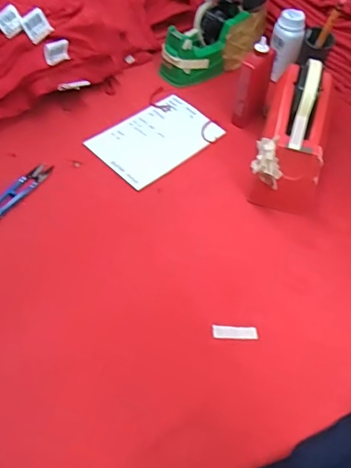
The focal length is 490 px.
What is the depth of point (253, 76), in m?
0.639
